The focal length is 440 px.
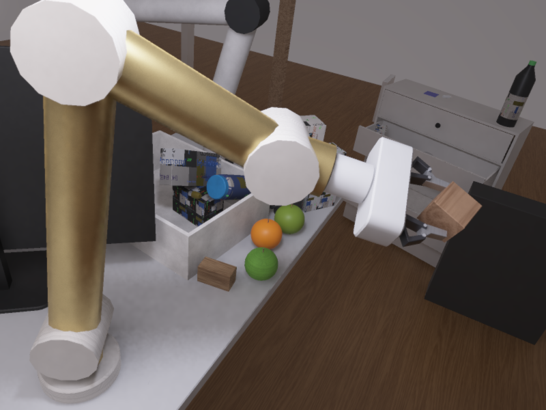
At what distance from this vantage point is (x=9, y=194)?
765mm

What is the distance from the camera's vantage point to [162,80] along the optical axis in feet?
1.500

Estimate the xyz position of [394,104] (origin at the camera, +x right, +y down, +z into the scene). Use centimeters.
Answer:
(68.2, -56.2, 245.0)

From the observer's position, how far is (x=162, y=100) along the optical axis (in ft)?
1.528

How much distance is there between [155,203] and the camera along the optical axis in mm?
1154

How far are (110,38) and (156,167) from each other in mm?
923

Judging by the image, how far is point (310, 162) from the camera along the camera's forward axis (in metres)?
0.542

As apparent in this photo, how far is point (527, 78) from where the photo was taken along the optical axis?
2.021 metres

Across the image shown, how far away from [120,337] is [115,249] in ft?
0.831

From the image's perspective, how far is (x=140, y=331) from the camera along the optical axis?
0.816 m

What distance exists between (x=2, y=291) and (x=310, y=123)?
2.651 feet

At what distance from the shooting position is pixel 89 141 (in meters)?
0.472

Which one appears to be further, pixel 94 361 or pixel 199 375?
pixel 199 375

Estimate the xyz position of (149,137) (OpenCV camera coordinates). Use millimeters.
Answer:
(-218, -119, 769)

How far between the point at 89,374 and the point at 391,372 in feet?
5.020

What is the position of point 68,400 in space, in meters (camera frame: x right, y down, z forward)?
(-0.318, 0.304, 0.677)

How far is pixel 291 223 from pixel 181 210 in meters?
0.283

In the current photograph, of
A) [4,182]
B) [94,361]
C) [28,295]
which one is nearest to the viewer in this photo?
[94,361]

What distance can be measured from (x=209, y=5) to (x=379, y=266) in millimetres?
1786

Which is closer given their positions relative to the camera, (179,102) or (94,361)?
(179,102)

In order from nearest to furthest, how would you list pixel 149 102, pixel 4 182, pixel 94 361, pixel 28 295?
pixel 149 102
pixel 94 361
pixel 4 182
pixel 28 295

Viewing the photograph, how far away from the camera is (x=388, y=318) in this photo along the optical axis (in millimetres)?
2147

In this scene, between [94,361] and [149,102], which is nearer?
[149,102]
